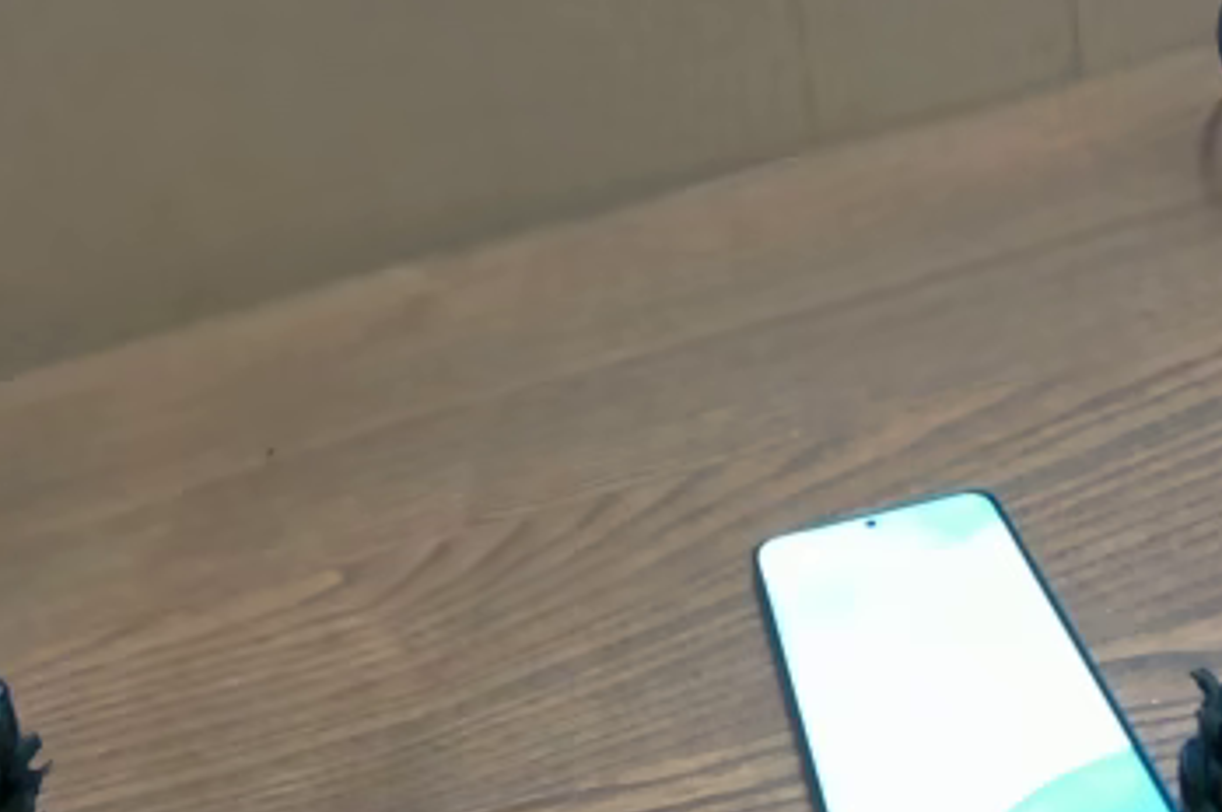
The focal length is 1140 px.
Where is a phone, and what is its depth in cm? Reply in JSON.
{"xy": [989, 796], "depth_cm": 25.9}
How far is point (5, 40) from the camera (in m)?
0.585
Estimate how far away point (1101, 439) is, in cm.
36.4
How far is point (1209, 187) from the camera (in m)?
0.484
